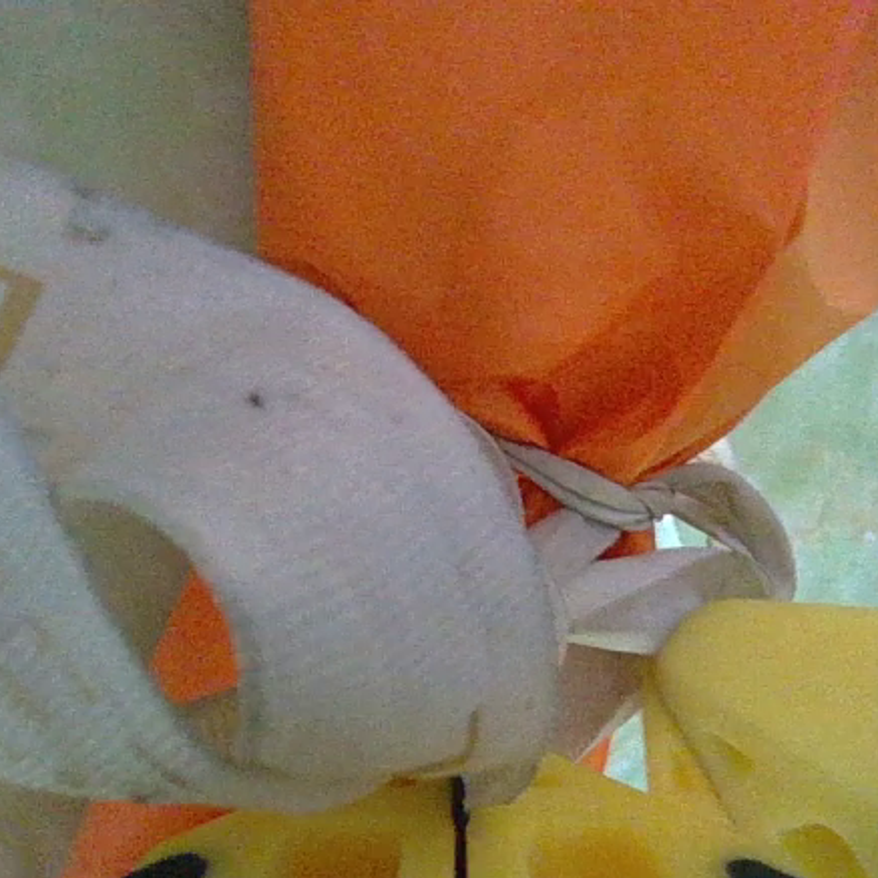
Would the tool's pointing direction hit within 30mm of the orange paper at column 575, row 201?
No.
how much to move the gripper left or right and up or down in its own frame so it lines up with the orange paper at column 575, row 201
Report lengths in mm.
Right by 12mm; up by 57mm.
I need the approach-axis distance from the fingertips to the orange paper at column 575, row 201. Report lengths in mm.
20mm.
